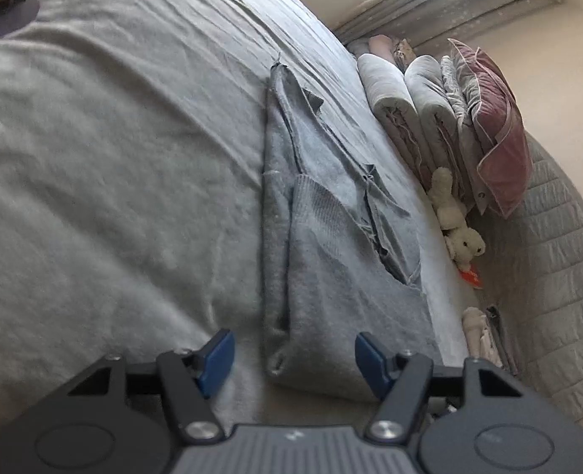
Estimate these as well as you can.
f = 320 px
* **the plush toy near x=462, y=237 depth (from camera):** 33.5 inches.
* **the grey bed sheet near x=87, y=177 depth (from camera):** 4.6 inches.
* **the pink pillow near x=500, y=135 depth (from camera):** 28.5 inches.
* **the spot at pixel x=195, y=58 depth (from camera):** 9.3 inches.
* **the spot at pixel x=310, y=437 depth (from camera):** 2.2 inches.
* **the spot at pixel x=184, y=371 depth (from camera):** 3.2 inches.
